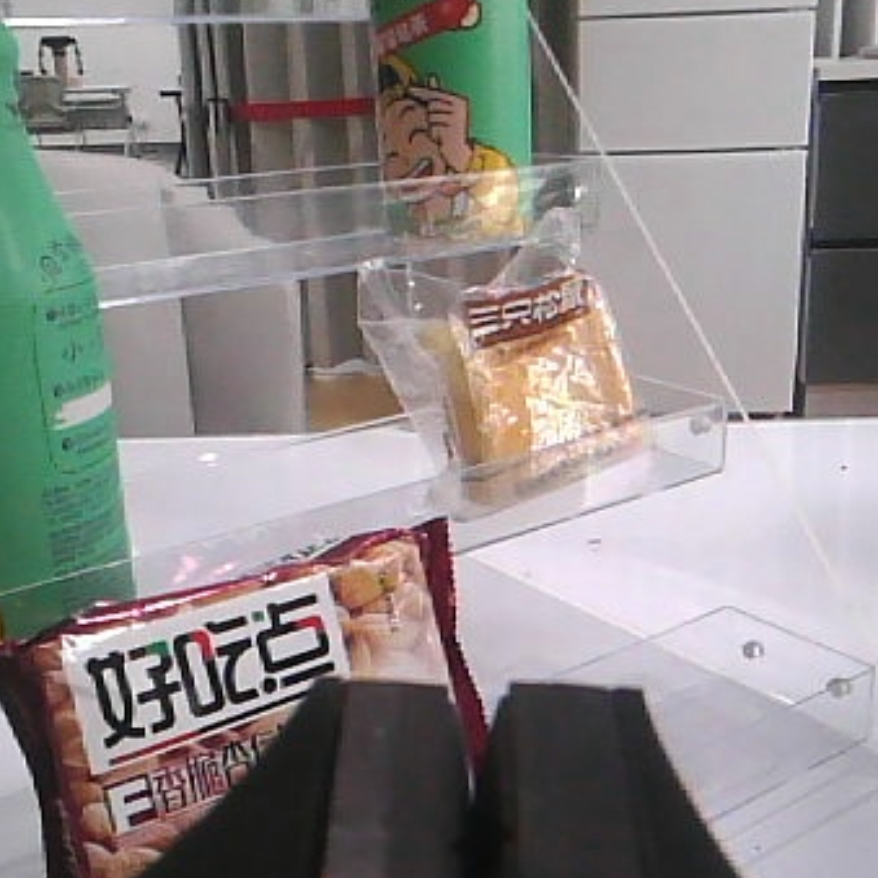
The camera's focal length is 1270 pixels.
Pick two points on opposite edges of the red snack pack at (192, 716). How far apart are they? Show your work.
Actual span ≈ 13.6 cm
Endpoints: (34, 779), (453, 613)
Apparent span = sqrt((453 - 34)^2 + (779 - 613)^2) = 451 px
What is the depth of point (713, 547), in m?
0.712
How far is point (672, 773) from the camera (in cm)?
10.0
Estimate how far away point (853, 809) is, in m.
0.467
